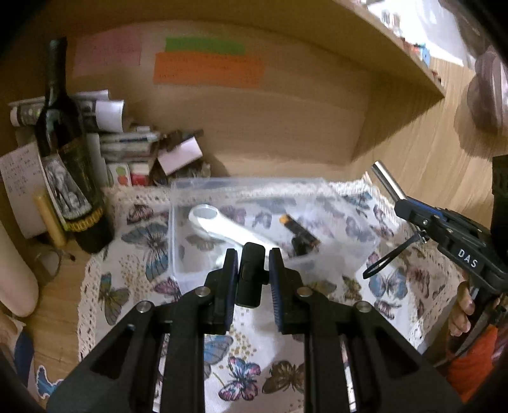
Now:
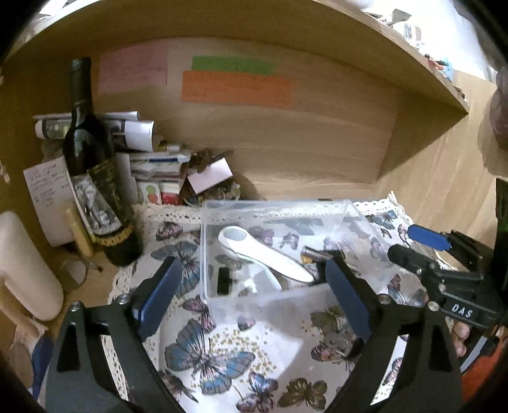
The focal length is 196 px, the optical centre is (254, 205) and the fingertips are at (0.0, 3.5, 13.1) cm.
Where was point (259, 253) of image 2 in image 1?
[232, 232]
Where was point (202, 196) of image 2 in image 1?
[172, 177]
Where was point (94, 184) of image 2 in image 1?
[64, 164]
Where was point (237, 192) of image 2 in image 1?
[208, 173]
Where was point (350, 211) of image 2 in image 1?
[323, 191]
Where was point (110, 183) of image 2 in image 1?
[79, 163]
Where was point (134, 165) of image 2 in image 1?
[103, 145]
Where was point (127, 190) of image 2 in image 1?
[97, 173]
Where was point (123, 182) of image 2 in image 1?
[93, 164]
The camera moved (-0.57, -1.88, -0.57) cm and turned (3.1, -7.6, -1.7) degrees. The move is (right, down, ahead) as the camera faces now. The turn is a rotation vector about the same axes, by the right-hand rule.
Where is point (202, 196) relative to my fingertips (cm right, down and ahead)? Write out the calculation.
Same point in image 1: (172, 177)
Lens distortion: small
Corrected for the turn = (172, 177) rotated by (-3.1, 7.6, 1.7) degrees = (202, 187)
Parallax in y = 187 − 196 = -9 px, too small to triangulate
Depth ≈ 33.4 cm
Right of the camera = (x − centre x) × depth / focal length = (202 − 254) × 33.4 / 196 = -8.9 cm
Down from the camera = (y − centre y) × depth / focal length = (196 − 205) × 33.4 / 196 = -1.5 cm
Offset = (right, down, depth) − fingertips = (-8.9, -1.5, 33.4) − (0.0, 3.5, 13.1) = (-8.9, -5.0, 20.3) cm
Is that point where the fingertips would close? no
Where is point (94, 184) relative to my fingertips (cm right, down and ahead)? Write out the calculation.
Same point in image 1: (64, 164)
Lens distortion: too large to triangulate
Depth ≈ 16.7 cm
Right of the camera ≈ -18.3 cm
Down from the camera ≈ -2.4 cm
Offset = (right, down, depth) − fingertips = (-18.3, -2.4, 16.7) − (0.0, 3.5, 13.1) = (-18.3, -5.9, 3.6) cm
Is that point where the fingertips would close? no
